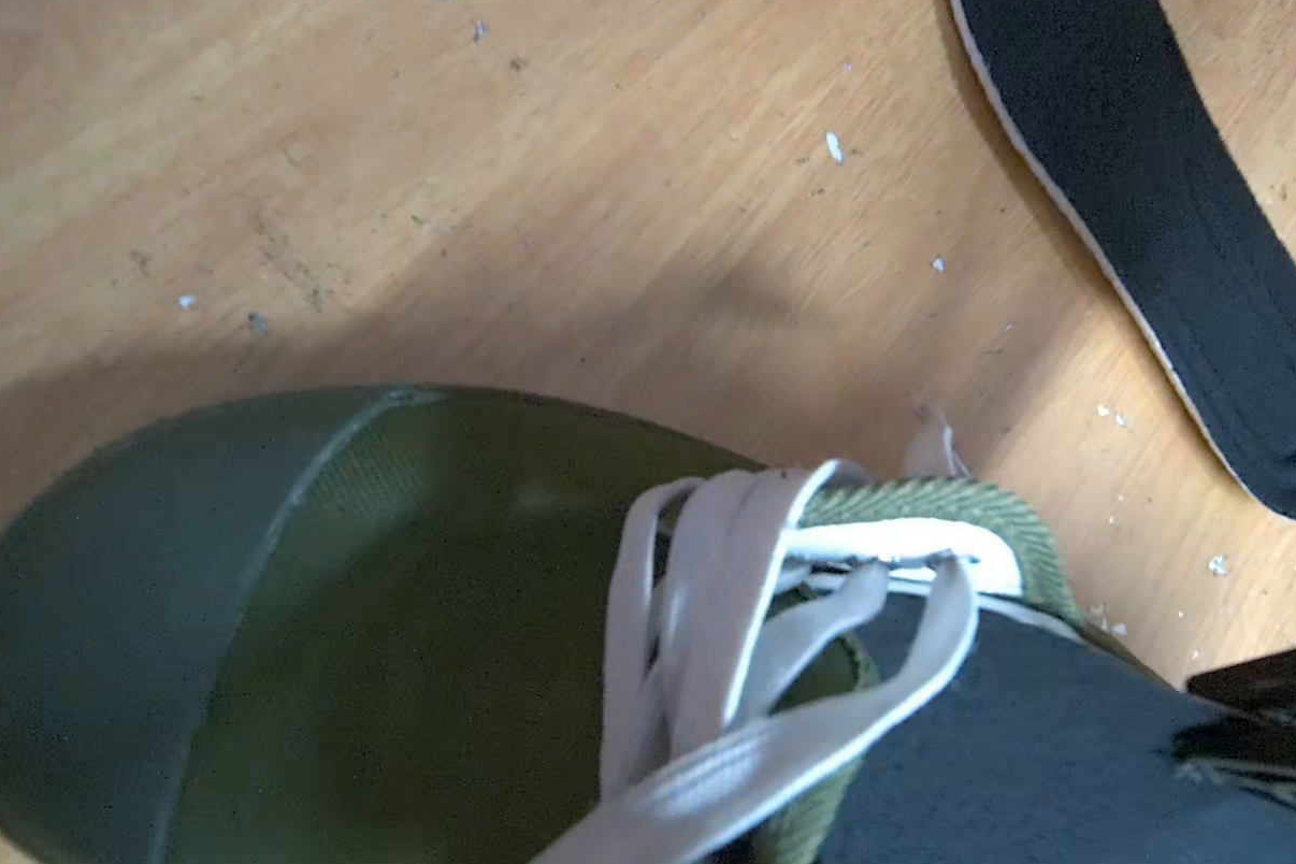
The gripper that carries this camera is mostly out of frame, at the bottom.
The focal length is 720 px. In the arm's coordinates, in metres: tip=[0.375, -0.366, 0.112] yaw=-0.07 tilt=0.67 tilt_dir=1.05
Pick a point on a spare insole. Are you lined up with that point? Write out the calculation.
Spare insole: pixel (1142, 168)
Spot straight below the gripper: (630, 705)
Error right in the picture ≈ 0.167 m
Error up in the picture ≈ 0.156 m
Picture right, in the arm's axes = (cos(yaw), sin(yaw)) = (cos(-0.07), sin(-0.07)) = (0.998, -0.070)
Picture up, in the arm's axes = (-sin(yaw), cos(yaw)) = (0.070, 0.998)
Move = error right * picture right + error up * picture up = 0.167 * (0.998, -0.070) + 0.156 * (0.070, 0.998) = (0.178, 0.144) m
New position = tip + move = (0.375, -0.366) + (0.178, 0.144) = (0.553, -0.222) m
Length of the move = sqrt(0.178^2 + 0.144^2) = 0.229 m
Lined up (within 0.02 m)? 0.229 >= 0.02, so no
